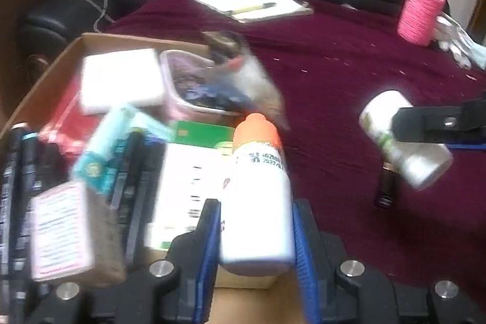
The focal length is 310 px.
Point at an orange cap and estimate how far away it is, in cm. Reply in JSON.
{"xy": [257, 131], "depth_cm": 13.1}
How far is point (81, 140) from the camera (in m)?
0.203
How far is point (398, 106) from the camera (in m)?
0.173
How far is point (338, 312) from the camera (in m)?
0.065
